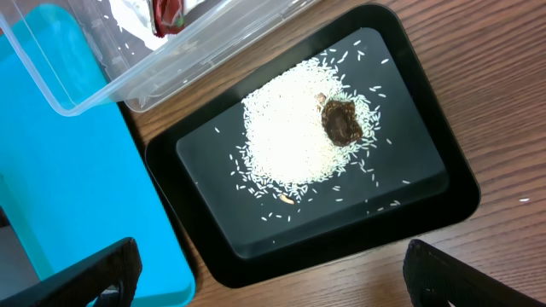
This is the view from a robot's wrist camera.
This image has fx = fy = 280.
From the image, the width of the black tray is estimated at 11 inches.
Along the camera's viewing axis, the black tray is 13 inches out.
